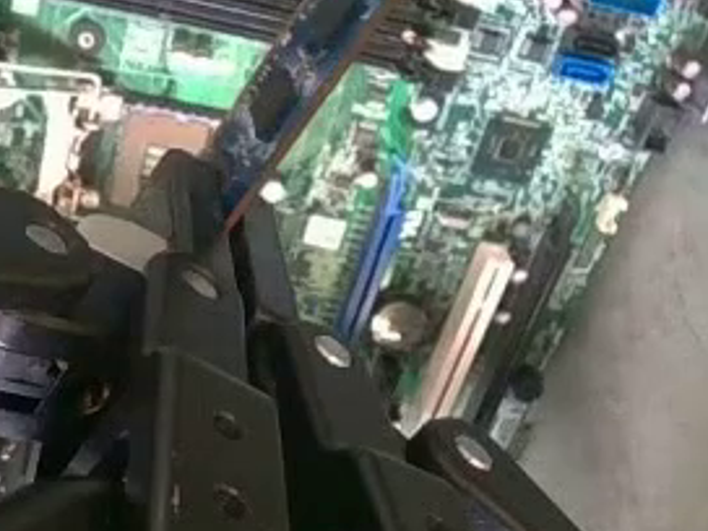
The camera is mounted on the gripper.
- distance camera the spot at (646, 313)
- It's about 36.3 centimetres away.
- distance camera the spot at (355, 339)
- It's about 38.7 centimetres away.
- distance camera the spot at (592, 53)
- It's about 34.2 centimetres away.
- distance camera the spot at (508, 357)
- It's about 40.1 centimetres away.
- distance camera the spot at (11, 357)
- It's about 10.6 centimetres away.
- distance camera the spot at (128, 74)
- It's about 33.0 centimetres away.
